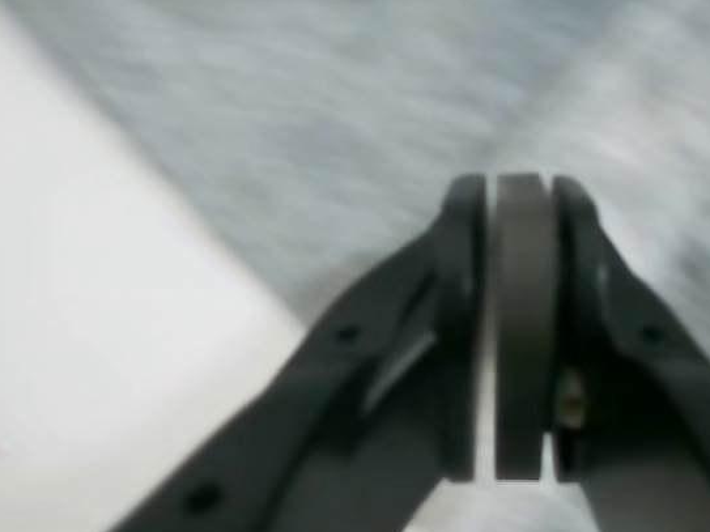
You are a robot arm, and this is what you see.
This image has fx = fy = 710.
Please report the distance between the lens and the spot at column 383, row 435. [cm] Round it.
8 centimeters.

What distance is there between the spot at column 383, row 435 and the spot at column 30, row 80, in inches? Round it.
5 inches.

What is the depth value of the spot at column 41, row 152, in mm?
185 millimeters.

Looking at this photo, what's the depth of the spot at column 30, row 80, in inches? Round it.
7 inches.

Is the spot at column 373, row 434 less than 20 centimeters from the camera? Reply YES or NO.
YES.

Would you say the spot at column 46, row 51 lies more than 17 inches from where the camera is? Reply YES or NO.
NO.

